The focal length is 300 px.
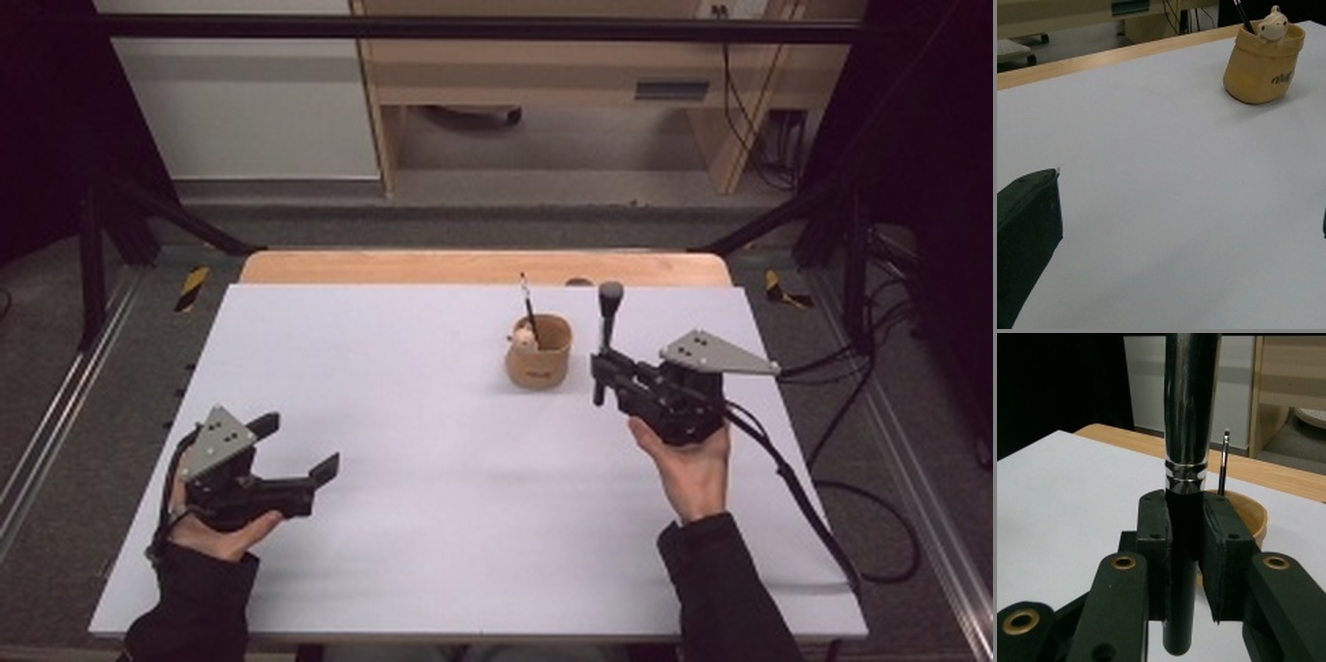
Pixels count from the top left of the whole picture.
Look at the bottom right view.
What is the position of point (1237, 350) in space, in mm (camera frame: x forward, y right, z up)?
(1334, 340, 660)

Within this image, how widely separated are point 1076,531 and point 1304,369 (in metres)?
1.28

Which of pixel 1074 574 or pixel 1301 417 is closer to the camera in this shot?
pixel 1074 574

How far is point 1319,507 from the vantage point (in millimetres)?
370

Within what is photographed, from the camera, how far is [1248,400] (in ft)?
4.71

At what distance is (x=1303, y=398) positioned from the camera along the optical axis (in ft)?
4.36

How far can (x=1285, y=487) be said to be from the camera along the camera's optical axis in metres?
0.44

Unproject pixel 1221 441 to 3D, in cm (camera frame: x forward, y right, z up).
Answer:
(162.2, 32.2, 30.1)

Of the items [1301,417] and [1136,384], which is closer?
[1136,384]

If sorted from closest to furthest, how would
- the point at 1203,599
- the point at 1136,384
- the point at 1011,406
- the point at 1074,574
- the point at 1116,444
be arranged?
the point at 1203,599 < the point at 1074,574 < the point at 1116,444 < the point at 1011,406 < the point at 1136,384

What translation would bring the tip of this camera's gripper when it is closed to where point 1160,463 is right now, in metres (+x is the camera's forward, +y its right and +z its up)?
(0.379, -0.008, 0.062)

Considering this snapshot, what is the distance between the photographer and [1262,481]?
456 mm

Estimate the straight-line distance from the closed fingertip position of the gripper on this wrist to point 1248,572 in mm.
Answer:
46

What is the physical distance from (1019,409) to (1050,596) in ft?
3.38

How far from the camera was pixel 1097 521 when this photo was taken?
1.279 ft

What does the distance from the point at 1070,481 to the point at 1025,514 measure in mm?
89

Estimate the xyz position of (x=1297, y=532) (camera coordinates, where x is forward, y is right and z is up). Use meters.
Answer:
(0.341, 0.155, -0.040)

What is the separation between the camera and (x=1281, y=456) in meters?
1.62

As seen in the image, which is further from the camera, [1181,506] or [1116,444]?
[1116,444]

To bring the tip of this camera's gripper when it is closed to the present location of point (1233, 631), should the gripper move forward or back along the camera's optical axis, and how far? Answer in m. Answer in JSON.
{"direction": "forward", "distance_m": 0.143}

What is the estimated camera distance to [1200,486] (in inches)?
3.22

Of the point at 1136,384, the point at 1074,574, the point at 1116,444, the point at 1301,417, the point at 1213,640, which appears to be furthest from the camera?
the point at 1301,417

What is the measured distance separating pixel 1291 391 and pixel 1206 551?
1.46m

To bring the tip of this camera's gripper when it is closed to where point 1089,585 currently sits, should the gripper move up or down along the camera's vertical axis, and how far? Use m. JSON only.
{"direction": "down", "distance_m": 0.085}

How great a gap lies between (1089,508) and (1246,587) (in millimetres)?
364

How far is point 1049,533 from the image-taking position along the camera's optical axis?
0.38m

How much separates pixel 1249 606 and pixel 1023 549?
0.35 metres
